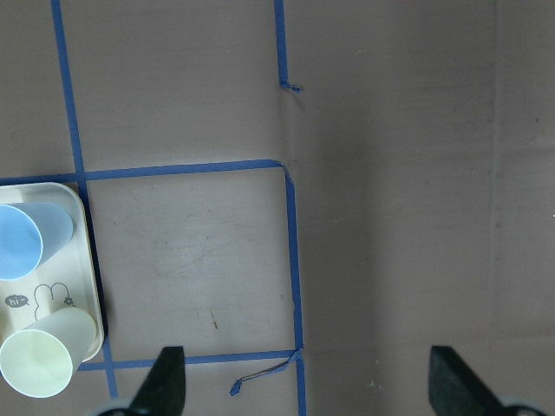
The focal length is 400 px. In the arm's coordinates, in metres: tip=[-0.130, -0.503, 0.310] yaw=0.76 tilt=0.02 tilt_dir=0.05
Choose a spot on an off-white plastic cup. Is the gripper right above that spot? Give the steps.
Off-white plastic cup: at (43, 354)
Going straight down, the gripper lands at: (287, 224)
Gap right in the picture: about -0.292 m
Gap up in the picture: about -0.146 m
Picture right, in the arm's axes = (cos(yaw), sin(yaw)) = (cos(0.76), sin(0.76)) = (0.725, 0.689)
Picture up, in the arm's axes = (-sin(yaw), cos(yaw)) = (-0.689, 0.725)
Move = gap right * picture right + gap up * picture up = -0.292 * (0.725, 0.689) + (-0.146) * (-0.689, 0.725) = (-0.111, -0.307) m
Goal = tip + move = (-0.130, -0.503) + (-0.111, -0.307) = (-0.241, -0.810) m
Distance to move = sqrt((-0.111)^2 + (-0.307)^2) = 0.326 m
Lined up (within 0.02 m)? 0.326 >= 0.02, so no
